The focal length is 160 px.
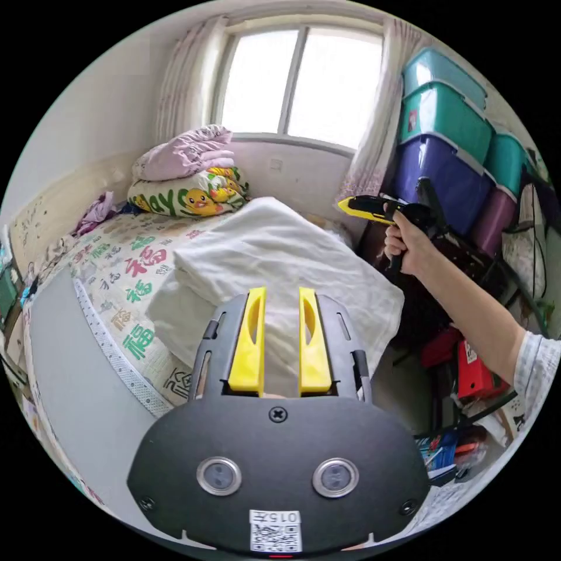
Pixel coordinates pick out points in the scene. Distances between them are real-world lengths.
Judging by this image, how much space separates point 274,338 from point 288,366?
0.052 metres

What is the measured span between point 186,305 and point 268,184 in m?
1.301

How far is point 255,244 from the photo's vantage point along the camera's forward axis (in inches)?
10.68

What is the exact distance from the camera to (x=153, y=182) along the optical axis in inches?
32.53

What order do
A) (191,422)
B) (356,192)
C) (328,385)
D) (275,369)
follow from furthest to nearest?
(356,192), (275,369), (328,385), (191,422)

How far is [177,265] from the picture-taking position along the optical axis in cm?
25.2

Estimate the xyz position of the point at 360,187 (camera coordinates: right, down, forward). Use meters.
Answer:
(0.502, -0.638, 0.880)

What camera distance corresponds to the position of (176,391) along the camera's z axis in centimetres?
29.5

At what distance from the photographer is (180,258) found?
0.788 ft

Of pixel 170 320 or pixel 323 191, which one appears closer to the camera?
pixel 170 320

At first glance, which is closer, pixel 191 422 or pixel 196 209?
pixel 191 422

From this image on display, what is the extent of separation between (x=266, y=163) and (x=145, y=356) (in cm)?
143.5

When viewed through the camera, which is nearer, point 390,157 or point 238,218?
point 238,218

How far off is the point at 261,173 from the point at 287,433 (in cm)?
150.9

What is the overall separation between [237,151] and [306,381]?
5.210 ft

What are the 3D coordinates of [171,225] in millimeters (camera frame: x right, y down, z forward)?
(-727, -401, 882)

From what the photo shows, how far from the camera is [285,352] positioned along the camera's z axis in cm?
22.5

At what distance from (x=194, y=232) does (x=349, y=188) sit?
999mm

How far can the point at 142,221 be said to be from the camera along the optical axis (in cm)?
91.1

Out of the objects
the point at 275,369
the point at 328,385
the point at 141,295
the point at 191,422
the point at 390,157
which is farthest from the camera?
the point at 390,157

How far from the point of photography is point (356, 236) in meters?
1.220

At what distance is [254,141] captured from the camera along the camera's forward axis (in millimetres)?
1003

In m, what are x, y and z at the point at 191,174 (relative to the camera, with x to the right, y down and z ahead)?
(-0.552, -0.681, 0.767)
